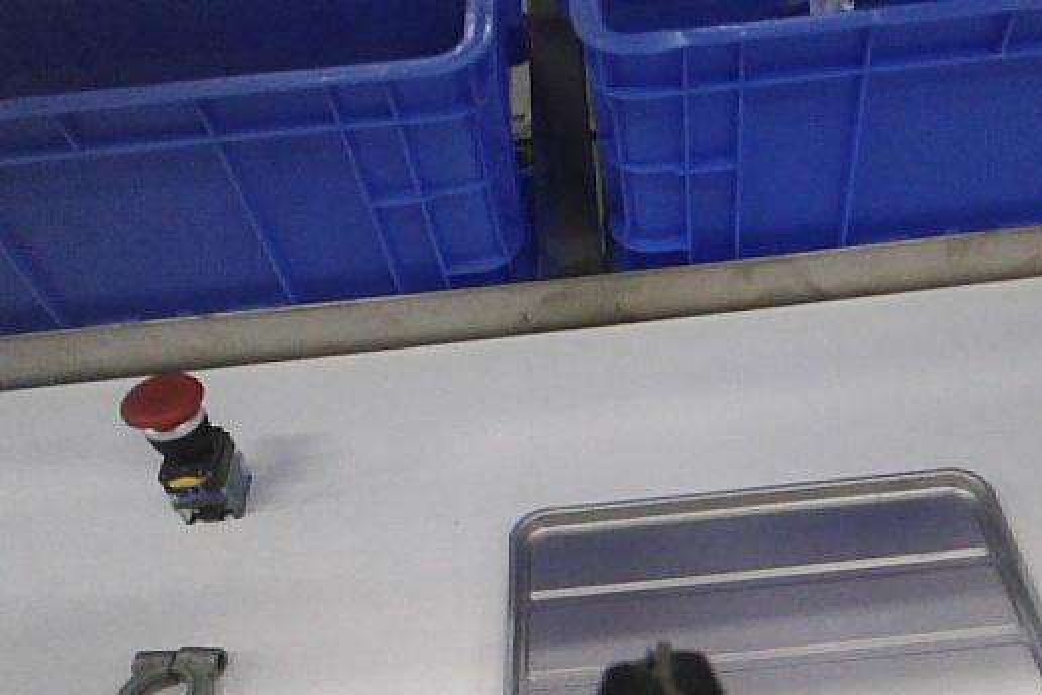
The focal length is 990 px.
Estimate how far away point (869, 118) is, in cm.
52.1
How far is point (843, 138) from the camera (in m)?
0.531
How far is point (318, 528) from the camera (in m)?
0.510
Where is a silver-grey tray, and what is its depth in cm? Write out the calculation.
Location: (863, 615)
Opposite edges: (511, 659), (1039, 606)
Size in pixels = sqrt((1039 - 511)**2 + (659 - 606)**2) = 531 px
True size ~ 23.1 cm
Distance = focal length * true size / size in pixels = 990 * 23.1 / 531 = 43.1 cm
